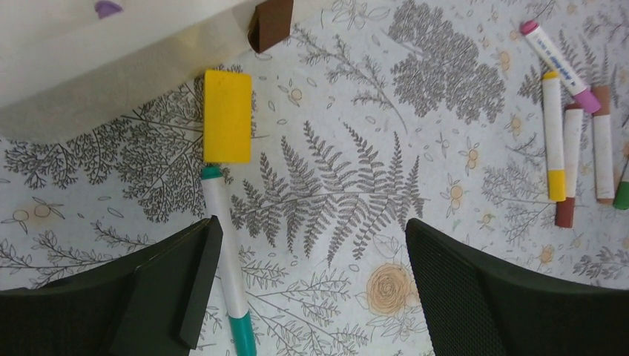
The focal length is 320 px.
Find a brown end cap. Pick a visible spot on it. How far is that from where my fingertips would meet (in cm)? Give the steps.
Where the fingertips would meet: at (311, 221), depth: about 14.9 cm
Brown end cap: at (564, 215), depth: about 30.8 cm
Forward = object depth - fingertip depth = 30.8 - 14.9 = 15.9 cm
Right of the fingertips: about 24.5 cm
Down from the fingertips: about 1.4 cm
Total distance = sqrt(forward^2 + right^2 + down^2) = sqrt(15.9^2 + 24.5^2 + 1.4^2) = 29.2 cm
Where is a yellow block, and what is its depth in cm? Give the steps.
Location: (228, 85)
Edges: (226, 163), (228, 72)
Size in pixels = sqrt((228 - 226)^2 + (163 - 72)^2) = 91 px
Physical size: about 4.9 cm
Depth = focal length * physical size / size in pixels = 320 * 4.9 / 91 = 17.2 cm
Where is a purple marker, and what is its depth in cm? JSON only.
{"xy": [535, 36], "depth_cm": 28.6}
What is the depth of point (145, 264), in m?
0.088
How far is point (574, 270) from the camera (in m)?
0.327
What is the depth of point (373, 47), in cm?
23.5
